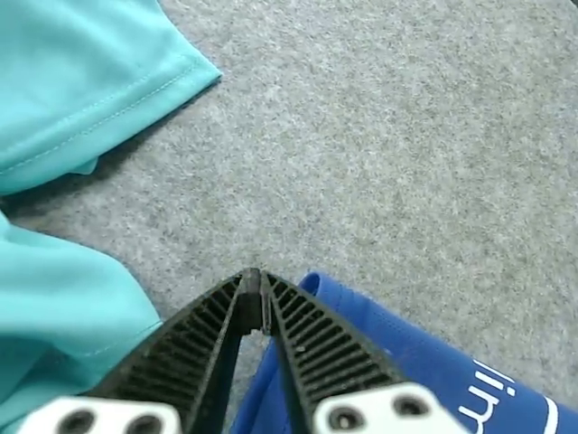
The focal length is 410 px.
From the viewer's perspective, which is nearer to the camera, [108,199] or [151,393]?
[151,393]

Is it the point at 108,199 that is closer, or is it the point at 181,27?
the point at 108,199

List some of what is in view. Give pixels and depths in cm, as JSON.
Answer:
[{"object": "teal shirt", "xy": [71, 81], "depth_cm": 14.7}]

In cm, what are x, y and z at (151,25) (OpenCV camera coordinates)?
(-5.3, -7.7, 17.1)

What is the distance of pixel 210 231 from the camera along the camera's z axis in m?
0.163

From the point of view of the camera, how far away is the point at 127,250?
0.153 metres

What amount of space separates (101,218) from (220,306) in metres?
0.069

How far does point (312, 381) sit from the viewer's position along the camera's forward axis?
0.086 meters

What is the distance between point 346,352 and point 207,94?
13.0cm

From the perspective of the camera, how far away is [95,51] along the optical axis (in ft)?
0.500

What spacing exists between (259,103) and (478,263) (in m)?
0.124

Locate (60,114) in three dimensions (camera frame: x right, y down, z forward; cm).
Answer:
(-7.6, -3.4, 14.3)

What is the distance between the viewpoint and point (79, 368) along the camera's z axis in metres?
0.117

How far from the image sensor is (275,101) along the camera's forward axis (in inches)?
7.45

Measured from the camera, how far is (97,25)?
15.5 centimetres

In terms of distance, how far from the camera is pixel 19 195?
14.9 centimetres

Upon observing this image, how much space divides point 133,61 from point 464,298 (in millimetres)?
171

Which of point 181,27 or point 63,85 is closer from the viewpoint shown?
point 63,85
